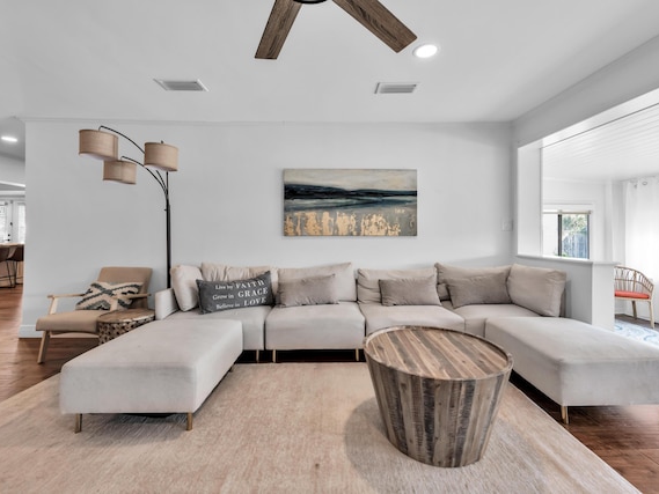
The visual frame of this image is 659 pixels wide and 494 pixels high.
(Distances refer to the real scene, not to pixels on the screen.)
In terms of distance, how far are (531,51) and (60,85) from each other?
13.0 feet

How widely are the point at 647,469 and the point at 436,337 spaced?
1.16 metres

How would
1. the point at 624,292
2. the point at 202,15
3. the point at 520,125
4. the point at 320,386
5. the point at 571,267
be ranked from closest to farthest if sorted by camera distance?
the point at 202,15, the point at 320,386, the point at 571,267, the point at 520,125, the point at 624,292

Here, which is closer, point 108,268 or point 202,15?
point 202,15

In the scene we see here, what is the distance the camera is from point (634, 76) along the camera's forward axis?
2357 millimetres

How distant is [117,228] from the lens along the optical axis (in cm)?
380

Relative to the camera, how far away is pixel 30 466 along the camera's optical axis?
161 centimetres

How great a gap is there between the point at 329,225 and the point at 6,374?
3.26 metres

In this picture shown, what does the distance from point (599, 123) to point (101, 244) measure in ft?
17.7

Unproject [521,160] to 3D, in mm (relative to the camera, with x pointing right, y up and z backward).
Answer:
(2296, 1036, -3744)

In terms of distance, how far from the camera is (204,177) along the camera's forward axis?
12.5 ft

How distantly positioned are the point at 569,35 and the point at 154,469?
3.62 meters

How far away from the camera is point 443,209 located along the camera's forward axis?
3852mm

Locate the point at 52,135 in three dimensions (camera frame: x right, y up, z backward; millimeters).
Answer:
(-3240, 1301, -3727)

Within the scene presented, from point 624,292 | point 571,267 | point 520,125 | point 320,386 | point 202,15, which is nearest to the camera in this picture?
point 202,15

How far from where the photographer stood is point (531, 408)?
6.96 ft

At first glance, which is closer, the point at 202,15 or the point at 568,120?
the point at 202,15

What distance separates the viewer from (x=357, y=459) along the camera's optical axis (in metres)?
1.62

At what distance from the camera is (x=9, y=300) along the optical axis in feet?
18.8

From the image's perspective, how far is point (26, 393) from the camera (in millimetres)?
2363

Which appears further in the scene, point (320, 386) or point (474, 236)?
point (474, 236)

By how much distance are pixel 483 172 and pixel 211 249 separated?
344cm

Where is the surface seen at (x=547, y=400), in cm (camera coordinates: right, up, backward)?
(157, -111, -226)
